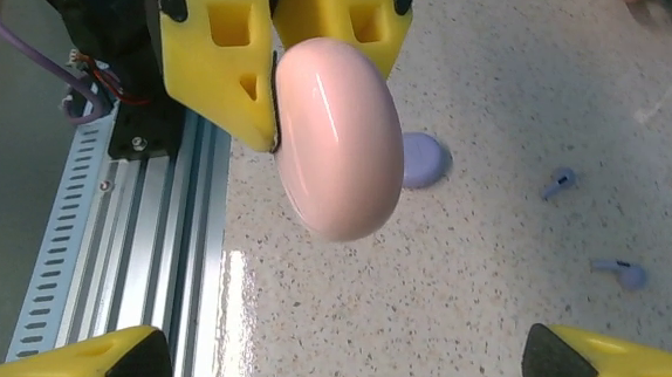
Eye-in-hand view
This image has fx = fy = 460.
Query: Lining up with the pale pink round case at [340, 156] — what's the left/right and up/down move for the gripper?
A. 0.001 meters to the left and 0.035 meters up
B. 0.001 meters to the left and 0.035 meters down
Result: A
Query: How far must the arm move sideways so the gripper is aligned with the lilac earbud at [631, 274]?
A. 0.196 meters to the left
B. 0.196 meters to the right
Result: B
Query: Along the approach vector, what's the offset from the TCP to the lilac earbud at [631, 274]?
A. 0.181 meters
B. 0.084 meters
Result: A
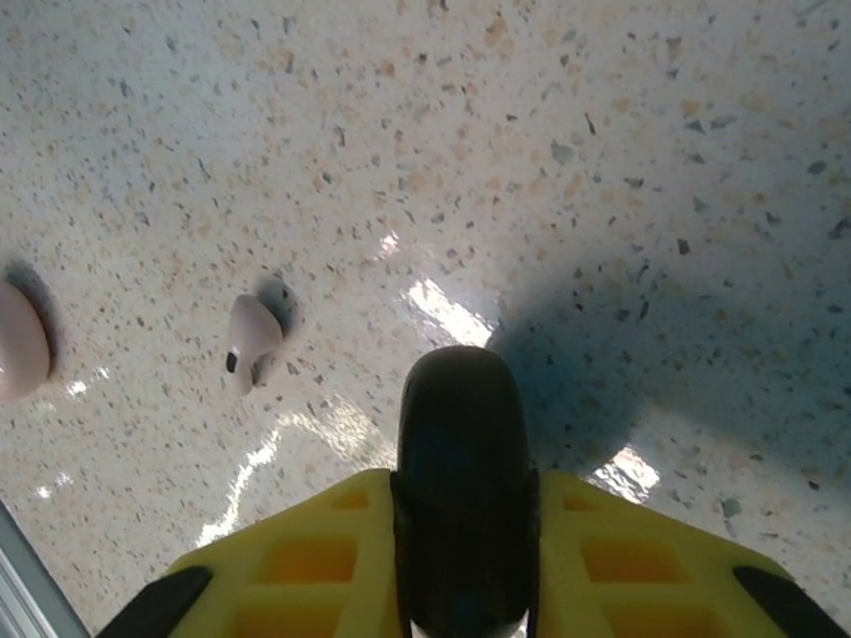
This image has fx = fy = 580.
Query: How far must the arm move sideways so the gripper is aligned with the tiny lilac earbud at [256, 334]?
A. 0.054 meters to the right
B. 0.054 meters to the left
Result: B
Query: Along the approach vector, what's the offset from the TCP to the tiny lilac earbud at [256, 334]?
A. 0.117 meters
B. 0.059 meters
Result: B
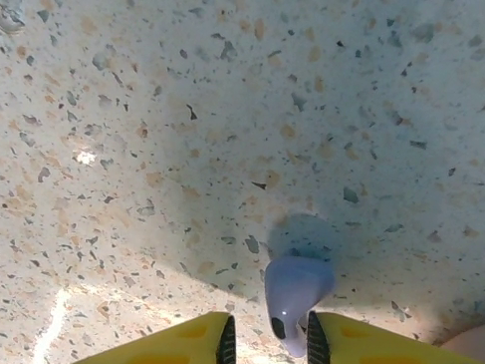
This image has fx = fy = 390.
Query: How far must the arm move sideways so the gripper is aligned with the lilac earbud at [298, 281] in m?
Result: 0.006 meters to the right
